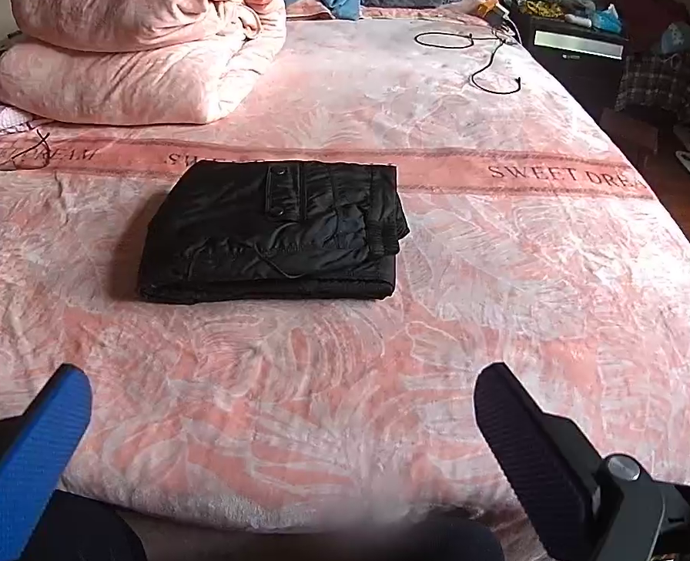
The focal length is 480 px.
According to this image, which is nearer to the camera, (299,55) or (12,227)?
(12,227)

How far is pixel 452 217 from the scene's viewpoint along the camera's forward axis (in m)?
0.705

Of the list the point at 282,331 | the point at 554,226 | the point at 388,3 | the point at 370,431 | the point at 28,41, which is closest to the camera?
the point at 370,431

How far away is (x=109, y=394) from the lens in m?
0.474

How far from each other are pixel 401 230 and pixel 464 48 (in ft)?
3.265

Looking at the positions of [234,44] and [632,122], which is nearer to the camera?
[234,44]

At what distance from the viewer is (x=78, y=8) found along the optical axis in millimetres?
793

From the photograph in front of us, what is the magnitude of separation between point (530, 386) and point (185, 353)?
396 mm

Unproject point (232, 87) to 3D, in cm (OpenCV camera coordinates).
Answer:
(-24.4, -43.0, 97.1)

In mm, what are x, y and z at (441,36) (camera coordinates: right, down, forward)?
(337, -782, 1378)

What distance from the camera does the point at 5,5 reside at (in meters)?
1.707

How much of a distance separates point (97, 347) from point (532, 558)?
578mm

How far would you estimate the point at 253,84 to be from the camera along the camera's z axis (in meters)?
1.060

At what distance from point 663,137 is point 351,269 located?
2270mm

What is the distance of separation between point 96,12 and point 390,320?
0.872m

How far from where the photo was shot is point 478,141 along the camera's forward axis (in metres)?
0.886

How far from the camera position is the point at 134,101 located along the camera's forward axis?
86.9cm

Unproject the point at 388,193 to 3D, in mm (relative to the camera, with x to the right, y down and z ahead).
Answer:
(60, -117, 630)

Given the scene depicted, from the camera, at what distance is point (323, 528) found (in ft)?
1.377

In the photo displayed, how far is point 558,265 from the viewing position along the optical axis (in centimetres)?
63.6

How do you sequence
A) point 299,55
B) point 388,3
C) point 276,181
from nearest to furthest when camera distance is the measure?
point 276,181, point 299,55, point 388,3

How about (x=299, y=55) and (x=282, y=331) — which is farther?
(x=299, y=55)

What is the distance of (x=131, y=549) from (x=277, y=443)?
21.8 centimetres
